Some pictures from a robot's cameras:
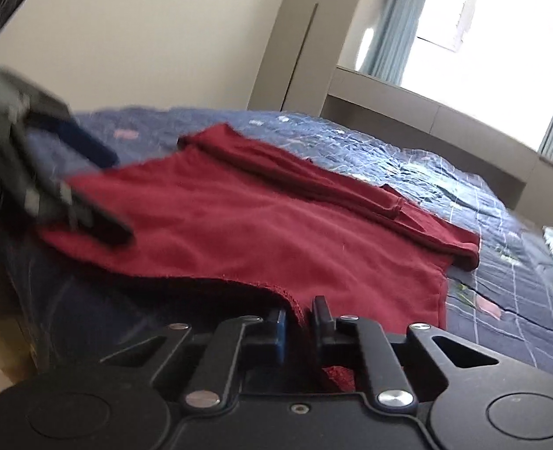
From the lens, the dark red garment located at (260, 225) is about 29.6 centimetres away.
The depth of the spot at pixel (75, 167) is 35.2 centimetres.
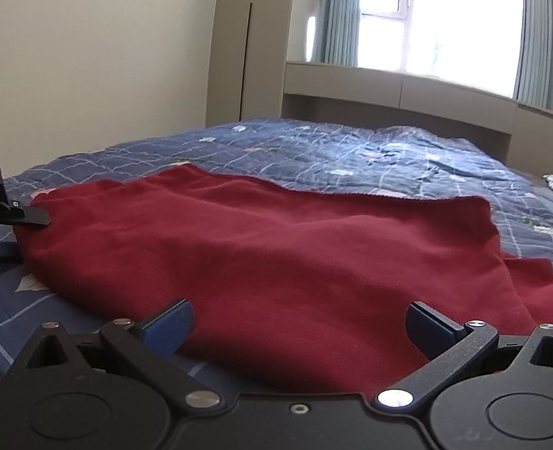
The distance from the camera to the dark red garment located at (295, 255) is 20.7 centimetres.
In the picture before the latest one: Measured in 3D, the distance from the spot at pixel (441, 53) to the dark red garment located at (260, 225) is 255.5 centimetres.
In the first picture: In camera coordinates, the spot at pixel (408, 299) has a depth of 28.0 centimetres.
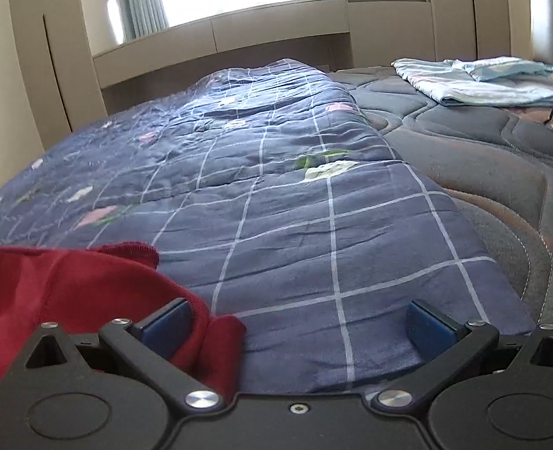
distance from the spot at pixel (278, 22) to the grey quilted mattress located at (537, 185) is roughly 153.0 centimetres
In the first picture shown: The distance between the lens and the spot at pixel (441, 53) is 206.3 centimetres.
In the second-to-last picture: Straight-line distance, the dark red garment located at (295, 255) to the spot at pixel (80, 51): 152.4 centimetres.
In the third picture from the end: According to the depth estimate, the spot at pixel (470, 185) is 109.9 centimetres from the camera.
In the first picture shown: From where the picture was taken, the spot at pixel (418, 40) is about 212.0 centimetres away.
